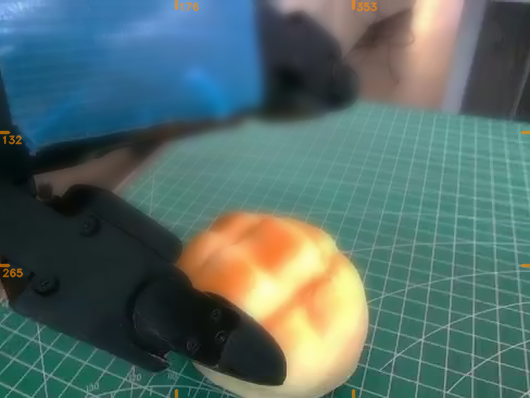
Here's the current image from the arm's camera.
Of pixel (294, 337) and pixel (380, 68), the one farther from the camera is pixel (380, 68).
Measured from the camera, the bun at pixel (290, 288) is 0.142 m away.
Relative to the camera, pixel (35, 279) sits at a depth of 0.074 m.
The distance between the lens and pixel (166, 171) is 0.273 m.
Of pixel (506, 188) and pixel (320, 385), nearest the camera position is pixel (320, 385).
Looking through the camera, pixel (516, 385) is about 0.157 m away.
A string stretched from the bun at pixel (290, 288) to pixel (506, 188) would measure 0.173 m.
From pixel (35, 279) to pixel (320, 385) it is 0.098 m.
